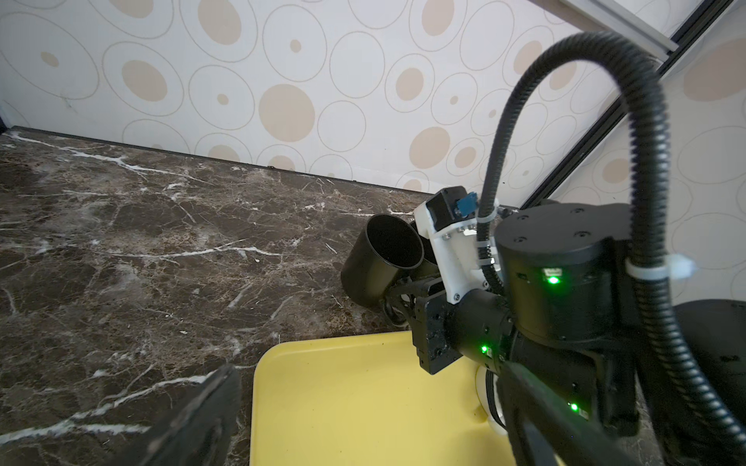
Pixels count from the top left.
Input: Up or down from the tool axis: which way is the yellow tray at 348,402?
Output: down
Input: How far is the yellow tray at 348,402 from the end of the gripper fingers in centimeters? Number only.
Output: 24.5
